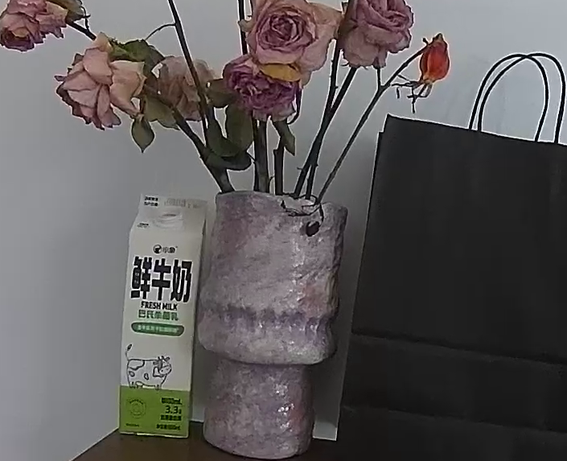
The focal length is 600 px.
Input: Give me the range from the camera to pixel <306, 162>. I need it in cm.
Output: 52.5
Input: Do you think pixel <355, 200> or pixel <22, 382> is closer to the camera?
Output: pixel <355, 200>
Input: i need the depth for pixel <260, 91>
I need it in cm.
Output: 45.8
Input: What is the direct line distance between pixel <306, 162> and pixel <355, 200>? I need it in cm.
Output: 10.2
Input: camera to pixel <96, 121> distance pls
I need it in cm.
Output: 46.1
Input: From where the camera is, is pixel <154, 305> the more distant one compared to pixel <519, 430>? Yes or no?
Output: Yes
